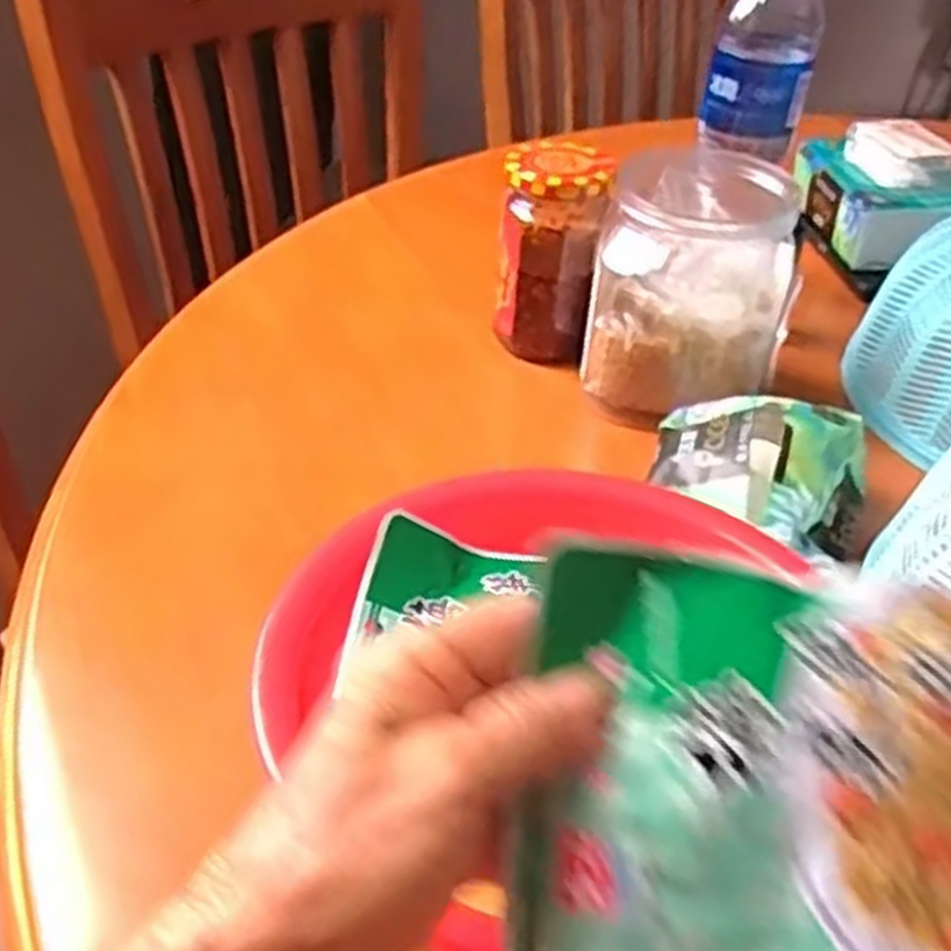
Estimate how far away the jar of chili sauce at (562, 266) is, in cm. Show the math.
Edge pixels: (565, 140), (522, 360)
Physical size ~ 14.1 cm
Size in pixels = sqrt((565 - 522)**2 + (360 - 140)**2) = 224 px
Focal length ~ 1070 px
Depth = focal length * physical size / size in pixels = 1070 * 14.1 / 224 = 67.4 cm
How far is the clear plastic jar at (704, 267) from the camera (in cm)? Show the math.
Edge pixels: (652, 148), (652, 424)
Physical size ~ 16.4 cm
Size in pixels = 424 - 148 = 276 px
Depth = focal length * physical size / size in pixels = 1070 * 16.4 / 276 = 63.6 cm
